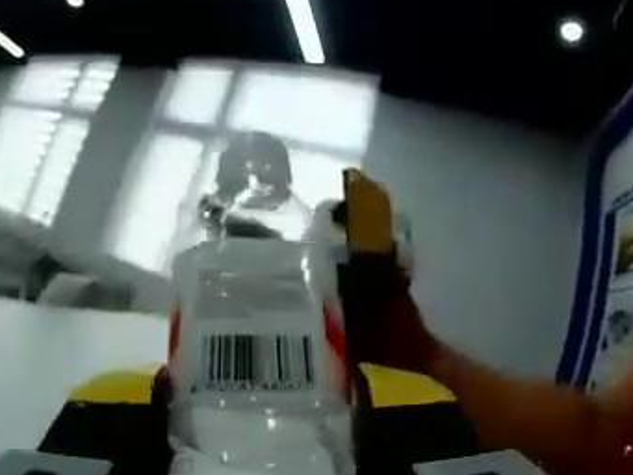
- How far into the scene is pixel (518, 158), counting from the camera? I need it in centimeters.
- It's 245 centimeters away.
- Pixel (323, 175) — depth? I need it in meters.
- Somewhere near 2.60 meters.
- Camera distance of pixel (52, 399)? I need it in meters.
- Roughly 0.59 meters from the viewpoint.
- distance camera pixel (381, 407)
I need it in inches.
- Roughly 3 inches.
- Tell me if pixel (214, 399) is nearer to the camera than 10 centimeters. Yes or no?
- yes
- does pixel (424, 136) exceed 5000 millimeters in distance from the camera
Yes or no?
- no
